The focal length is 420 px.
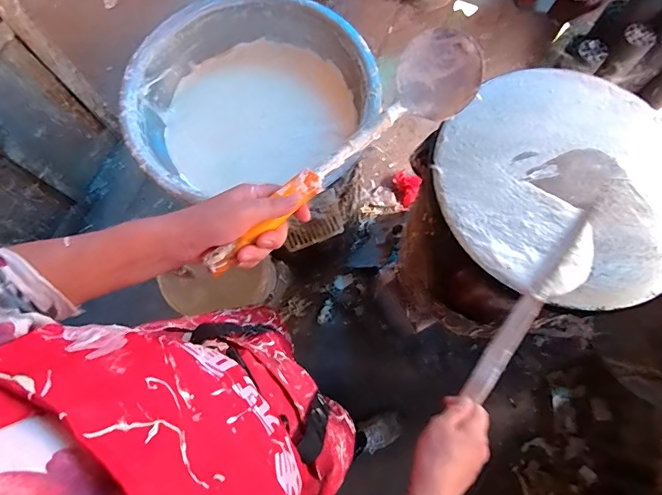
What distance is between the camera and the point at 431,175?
604mm

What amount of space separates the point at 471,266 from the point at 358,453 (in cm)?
81.1

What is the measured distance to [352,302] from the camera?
1.375 meters

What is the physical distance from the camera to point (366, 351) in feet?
4.318

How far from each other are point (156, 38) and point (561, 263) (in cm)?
86.6

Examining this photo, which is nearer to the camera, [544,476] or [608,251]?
[608,251]

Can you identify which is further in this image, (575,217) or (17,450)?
(575,217)

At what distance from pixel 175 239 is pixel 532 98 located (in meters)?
0.560

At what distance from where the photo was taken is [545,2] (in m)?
1.739

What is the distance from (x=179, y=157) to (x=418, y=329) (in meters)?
0.682

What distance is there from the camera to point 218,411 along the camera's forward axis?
308 mm

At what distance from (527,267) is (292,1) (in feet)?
2.448

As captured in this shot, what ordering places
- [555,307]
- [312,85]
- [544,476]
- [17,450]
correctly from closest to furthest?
[17,450]
[555,307]
[312,85]
[544,476]

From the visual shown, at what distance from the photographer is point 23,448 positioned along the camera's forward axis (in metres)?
0.186

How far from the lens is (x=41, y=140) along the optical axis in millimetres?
1296

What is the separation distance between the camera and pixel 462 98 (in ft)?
1.566

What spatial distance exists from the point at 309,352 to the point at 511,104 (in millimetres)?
970

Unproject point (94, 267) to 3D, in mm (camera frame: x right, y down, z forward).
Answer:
(-211, 18, 371)

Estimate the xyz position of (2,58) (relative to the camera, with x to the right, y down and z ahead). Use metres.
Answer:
(-0.880, -0.507, 1.113)

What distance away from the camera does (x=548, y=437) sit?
4.088 ft

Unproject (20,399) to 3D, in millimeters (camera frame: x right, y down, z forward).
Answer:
(-151, 74, 202)

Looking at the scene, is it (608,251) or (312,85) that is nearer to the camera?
(608,251)

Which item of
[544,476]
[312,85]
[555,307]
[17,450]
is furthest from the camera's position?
[544,476]
